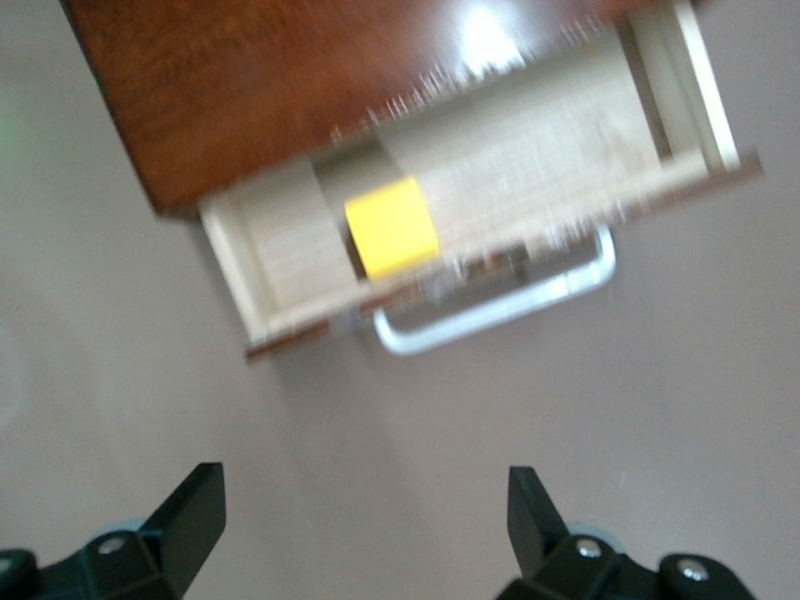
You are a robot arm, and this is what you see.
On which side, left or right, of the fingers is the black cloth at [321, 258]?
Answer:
There isn't a black cloth in this view.
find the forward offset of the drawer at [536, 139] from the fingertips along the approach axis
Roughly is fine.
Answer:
196 mm
